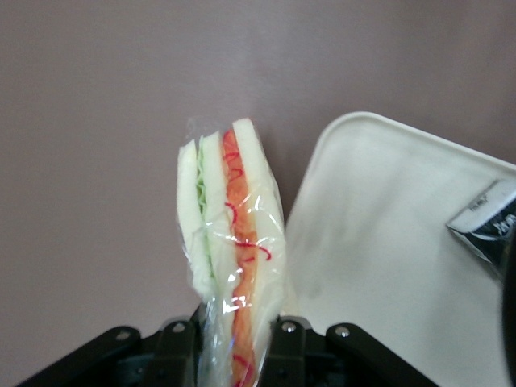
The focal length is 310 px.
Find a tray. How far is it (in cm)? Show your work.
Pixel: (379, 264)
Opposite edges: (293, 207), (500, 284)
Size in the image = √((500 - 293)² + (284 - 207)²) = 221 px
Real size ≈ 18.5 cm
Distance = focal length · real size / size in the image = 310 · 18.5 / 221 = 26.0 cm
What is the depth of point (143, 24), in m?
0.241
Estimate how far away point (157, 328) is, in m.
0.289
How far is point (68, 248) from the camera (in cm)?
28.1
